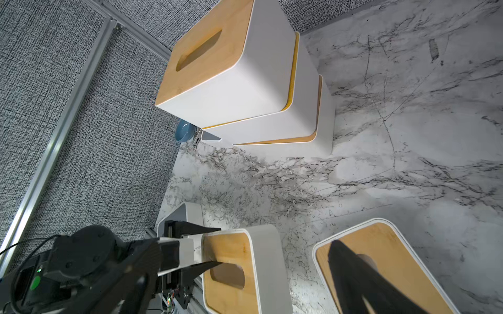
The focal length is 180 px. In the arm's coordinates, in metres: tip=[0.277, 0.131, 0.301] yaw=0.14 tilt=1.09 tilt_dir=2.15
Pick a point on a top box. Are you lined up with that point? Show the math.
Top box: at (226, 81)
Where the gripper would land, going straight down: (355, 249)
Error right in the picture: about -0.039 m
Error up in the picture: about 0.157 m
Picture right, in the arm's axes = (cos(yaw), sin(yaw)) = (cos(0.14), sin(0.14)) = (0.990, 0.140)
Picture up, in the arm's axes = (-sin(yaw), cos(yaw)) = (-0.140, 0.990)
Move = error right * picture right + error up * picture up = -0.039 * (0.990, 0.140) + 0.157 * (-0.140, 0.990) = (-0.061, 0.150) m
Goal = tip + move = (0.277, 0.131) + (-0.061, 0.150) = (0.216, 0.281) m
Length of the move = sqrt((-0.061)^2 + 0.150^2) = 0.162 m
Lined up (within 0.02 m)? 0.162 >= 0.02, so no
